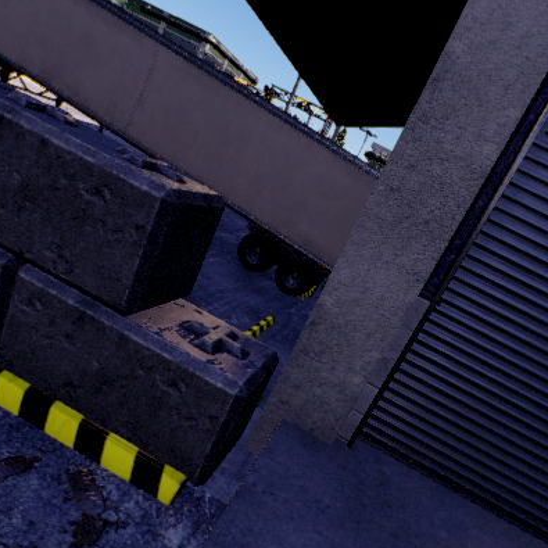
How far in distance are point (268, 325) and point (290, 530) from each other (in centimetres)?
686

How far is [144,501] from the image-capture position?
2886mm

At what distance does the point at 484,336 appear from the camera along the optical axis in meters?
3.66

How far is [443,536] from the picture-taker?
3162mm

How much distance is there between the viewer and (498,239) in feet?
11.7

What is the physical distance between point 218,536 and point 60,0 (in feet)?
49.2

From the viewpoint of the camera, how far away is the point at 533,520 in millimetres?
3671

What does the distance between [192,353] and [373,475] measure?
1.88 metres

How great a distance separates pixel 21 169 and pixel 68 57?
1203cm

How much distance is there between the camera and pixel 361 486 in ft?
11.0

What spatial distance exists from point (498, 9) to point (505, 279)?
190 centimetres

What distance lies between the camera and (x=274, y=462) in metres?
3.20

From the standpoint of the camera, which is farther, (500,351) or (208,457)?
(500,351)

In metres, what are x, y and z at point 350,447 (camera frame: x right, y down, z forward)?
(0.70, 1.58, 3.83)

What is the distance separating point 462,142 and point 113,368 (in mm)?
3029

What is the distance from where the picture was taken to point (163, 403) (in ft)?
10.6

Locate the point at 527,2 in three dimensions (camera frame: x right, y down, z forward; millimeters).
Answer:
(1673, -1753, 3049)

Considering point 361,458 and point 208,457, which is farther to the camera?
point 361,458

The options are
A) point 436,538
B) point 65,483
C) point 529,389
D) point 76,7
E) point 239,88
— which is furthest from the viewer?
point 76,7

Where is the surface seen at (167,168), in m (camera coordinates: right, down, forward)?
(-0.79, -0.76, 3.53)

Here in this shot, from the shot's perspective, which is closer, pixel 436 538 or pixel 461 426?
pixel 436 538

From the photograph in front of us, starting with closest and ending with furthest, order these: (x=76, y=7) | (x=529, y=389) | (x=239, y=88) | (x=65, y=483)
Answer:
(x=65, y=483) → (x=529, y=389) → (x=239, y=88) → (x=76, y=7)

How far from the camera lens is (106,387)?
11.0ft
